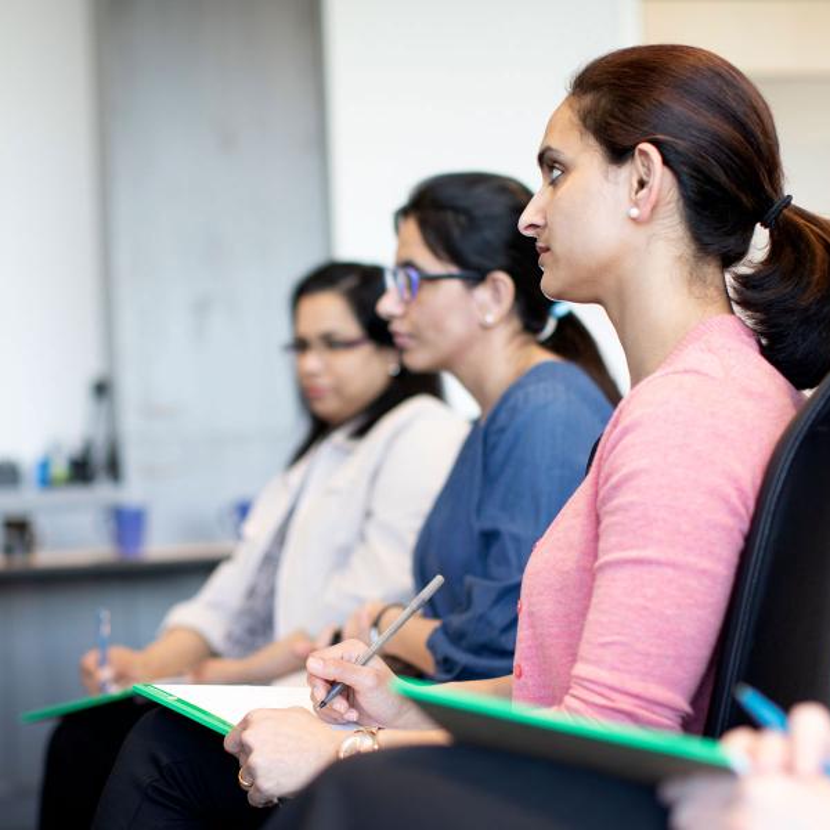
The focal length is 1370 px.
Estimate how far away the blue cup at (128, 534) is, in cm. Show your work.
Edge pixels: (127, 503), (127, 559)
True size ~ 14.2 cm
Size in the image = 559 - 503 = 56 px
Depth = focal length * true size / size in the image = 1370 * 14.2 / 56 = 347.4 cm
